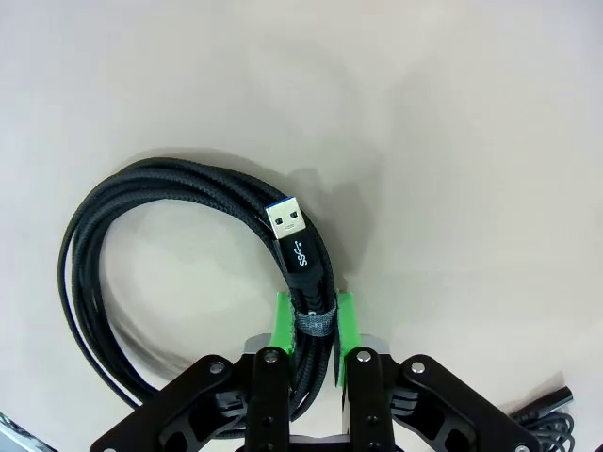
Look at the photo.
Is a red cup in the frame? No
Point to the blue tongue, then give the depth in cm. column 280, row 201, 13cm
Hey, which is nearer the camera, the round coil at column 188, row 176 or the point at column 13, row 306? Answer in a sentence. Comparing how far the round coil at column 188, row 176 and the point at column 13, row 306 are from the camera, the nearer is the round coil at column 188, row 176.
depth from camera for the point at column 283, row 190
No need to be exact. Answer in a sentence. The point at column 283, row 190 sits 14cm from the camera.
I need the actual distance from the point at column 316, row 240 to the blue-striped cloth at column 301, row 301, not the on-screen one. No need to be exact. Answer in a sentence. I don't see any blue-striped cloth in this image.
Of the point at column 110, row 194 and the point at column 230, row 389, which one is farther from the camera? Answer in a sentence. Of the pair the point at column 230, row 389 and the point at column 110, row 194, the one farther out is the point at column 110, row 194.
